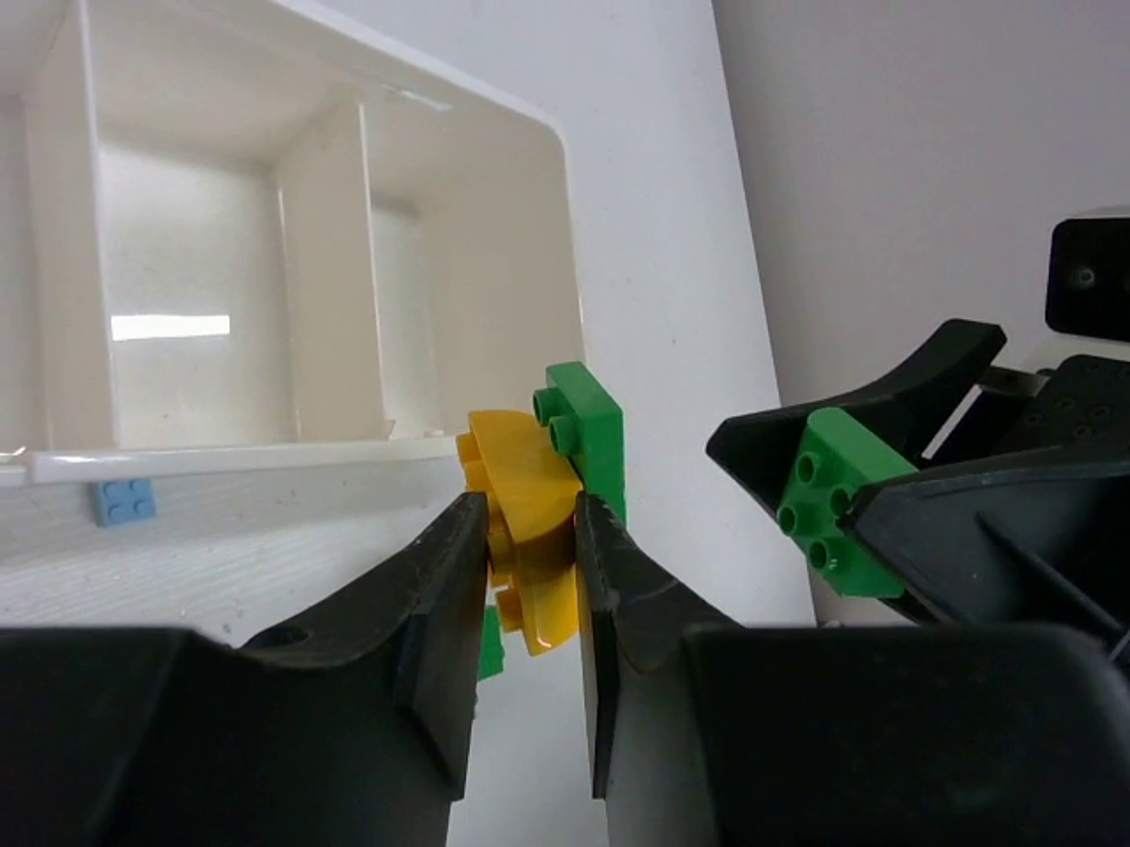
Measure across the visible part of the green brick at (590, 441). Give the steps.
True span ≈ 1.5 cm
Opposite edges: (568, 458), (623, 418)
Apparent span = √((623 − 568)² + (458 − 418)²) = 68 px
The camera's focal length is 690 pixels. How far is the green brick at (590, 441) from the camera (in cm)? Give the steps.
Depth = focal length × true span ÷ apparent span = 690 × 1.5 ÷ 68 = 15.2 cm
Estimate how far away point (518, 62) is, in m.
0.43
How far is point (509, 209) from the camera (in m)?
0.32
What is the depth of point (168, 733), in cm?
3.5
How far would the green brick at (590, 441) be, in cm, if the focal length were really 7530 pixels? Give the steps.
Depth = focal length × true span ÷ apparent span = 7530 × 1.5 ÷ 68 = 166.1 cm
